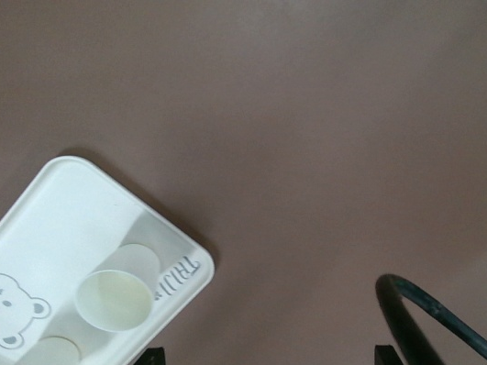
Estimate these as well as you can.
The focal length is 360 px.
Compared with the tray @ (73, 215), is the cup down or up in the picture?

Down.

Does the cup have a width below 130 millimetres? True or false?

True.

left or right: which way must the cup shift to be centred horizontally in the frame?

Right.

